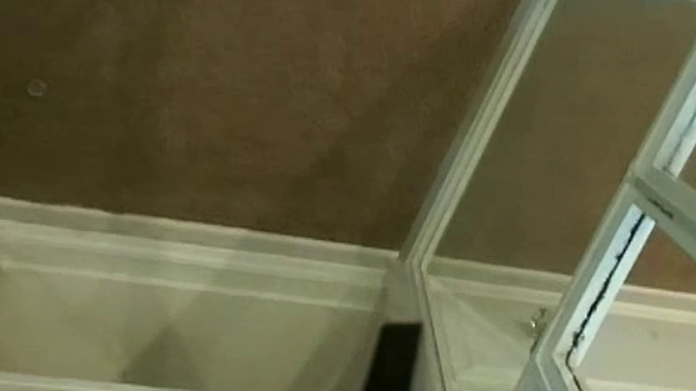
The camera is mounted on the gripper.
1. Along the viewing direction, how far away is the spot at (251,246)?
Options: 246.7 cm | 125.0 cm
125.0 cm
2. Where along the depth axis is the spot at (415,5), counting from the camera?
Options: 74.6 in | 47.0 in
47.0 in
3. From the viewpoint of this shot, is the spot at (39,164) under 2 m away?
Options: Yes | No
Yes
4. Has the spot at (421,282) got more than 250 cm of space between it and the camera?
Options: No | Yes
No
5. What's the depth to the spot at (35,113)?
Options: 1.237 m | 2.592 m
1.237 m
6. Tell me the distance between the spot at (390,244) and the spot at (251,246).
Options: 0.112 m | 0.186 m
0.186 m
